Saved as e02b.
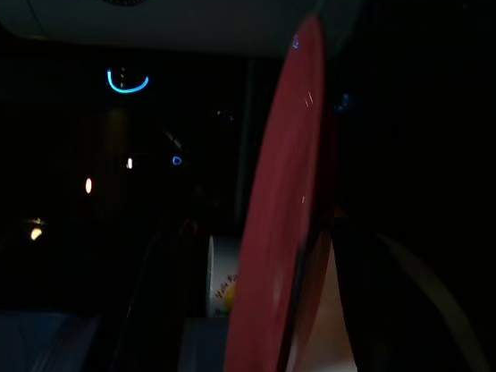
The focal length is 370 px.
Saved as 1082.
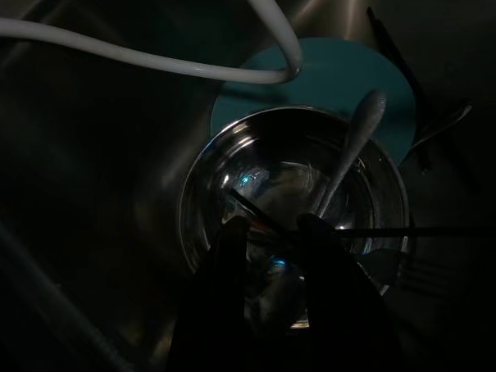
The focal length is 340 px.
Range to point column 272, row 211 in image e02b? about 244 millimeters
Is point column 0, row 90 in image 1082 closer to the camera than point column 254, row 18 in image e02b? yes
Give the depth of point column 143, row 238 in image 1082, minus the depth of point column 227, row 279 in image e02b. -87 millimeters
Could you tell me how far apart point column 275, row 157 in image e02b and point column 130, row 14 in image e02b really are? about 136 millimeters
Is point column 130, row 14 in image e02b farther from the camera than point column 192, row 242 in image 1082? no
